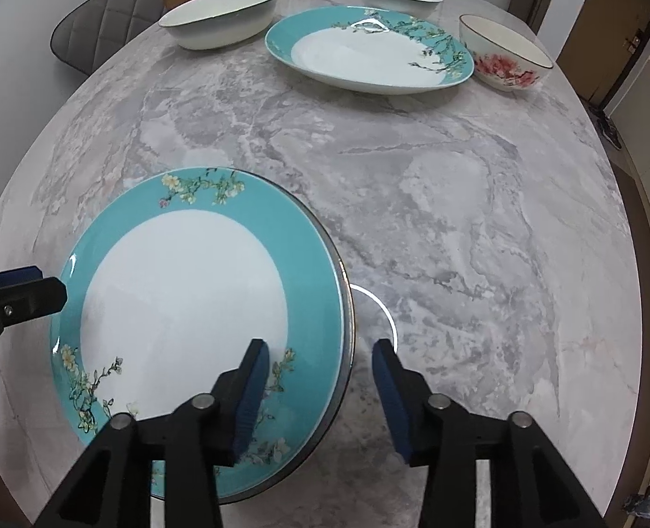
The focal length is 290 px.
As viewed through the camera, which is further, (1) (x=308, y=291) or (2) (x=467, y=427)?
(1) (x=308, y=291)

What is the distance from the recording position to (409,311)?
0.507 ft

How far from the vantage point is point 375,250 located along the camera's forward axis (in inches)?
6.60

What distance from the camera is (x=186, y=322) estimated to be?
0.147 m

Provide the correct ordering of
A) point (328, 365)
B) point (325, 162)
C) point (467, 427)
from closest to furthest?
point (467, 427) → point (328, 365) → point (325, 162)

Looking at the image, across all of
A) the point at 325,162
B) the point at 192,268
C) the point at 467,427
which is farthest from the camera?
the point at 325,162

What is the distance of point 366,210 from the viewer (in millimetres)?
178

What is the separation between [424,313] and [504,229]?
0.291 ft

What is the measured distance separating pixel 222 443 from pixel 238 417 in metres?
0.011

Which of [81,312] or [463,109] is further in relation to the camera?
[463,109]

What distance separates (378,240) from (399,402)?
10.7cm

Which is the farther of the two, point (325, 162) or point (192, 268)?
point (325, 162)

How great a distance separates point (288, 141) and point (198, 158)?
71 mm

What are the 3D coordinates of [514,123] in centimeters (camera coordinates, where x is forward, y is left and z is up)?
(21.9, -18.7, 14.0)

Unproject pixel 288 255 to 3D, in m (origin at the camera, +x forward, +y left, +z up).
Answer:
(0.151, 0.019, 0.004)

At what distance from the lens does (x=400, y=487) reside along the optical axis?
0.388ft

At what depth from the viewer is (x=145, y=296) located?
15.1 centimetres

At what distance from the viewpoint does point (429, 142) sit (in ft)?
0.662

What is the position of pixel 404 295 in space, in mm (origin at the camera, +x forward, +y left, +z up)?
(158, -44, -17)

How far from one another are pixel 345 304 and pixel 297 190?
8.8cm

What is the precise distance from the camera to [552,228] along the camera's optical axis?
17.6cm

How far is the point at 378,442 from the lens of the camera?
0.129 m
